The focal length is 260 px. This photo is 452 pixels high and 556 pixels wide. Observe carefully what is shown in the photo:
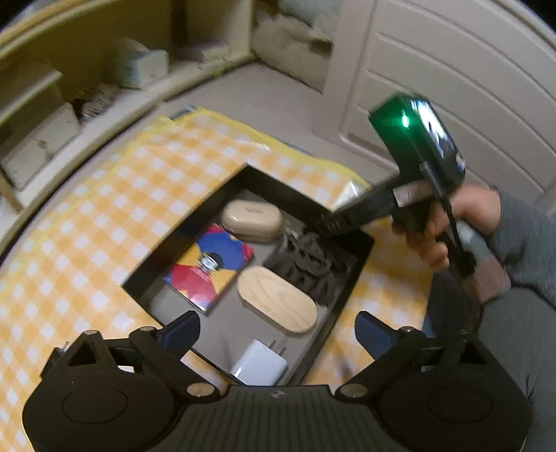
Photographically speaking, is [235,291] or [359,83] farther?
[359,83]

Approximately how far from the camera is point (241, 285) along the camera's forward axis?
0.262 meters

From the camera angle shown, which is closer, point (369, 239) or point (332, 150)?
point (369, 239)

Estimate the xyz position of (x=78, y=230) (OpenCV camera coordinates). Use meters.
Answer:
(-0.259, -0.029, 0.267)

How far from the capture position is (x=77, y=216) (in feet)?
0.903

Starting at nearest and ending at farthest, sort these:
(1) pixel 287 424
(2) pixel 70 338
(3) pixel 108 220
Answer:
(1) pixel 287 424 < (2) pixel 70 338 < (3) pixel 108 220

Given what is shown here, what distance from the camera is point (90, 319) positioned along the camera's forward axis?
228 mm

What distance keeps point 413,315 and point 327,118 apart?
1.249ft

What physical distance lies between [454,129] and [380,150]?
15.5cm

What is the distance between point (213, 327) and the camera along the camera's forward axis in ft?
0.838

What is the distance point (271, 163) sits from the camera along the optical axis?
37.0 centimetres

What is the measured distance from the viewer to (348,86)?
36.7 cm

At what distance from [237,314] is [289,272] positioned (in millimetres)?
71

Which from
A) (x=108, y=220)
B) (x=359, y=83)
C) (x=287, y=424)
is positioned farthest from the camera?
(x=359, y=83)

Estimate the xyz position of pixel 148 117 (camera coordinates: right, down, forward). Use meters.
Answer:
(-0.255, -0.269, 0.421)

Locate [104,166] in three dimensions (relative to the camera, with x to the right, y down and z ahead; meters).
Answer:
(-0.268, -0.135, 0.323)

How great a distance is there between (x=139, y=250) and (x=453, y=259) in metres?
0.327

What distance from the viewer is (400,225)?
0.679ft

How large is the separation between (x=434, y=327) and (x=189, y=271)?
30.3 cm

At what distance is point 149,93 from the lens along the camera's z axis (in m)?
0.437

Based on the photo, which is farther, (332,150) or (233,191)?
(332,150)

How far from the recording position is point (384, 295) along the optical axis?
0.286m

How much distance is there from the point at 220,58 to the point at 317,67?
26.3cm
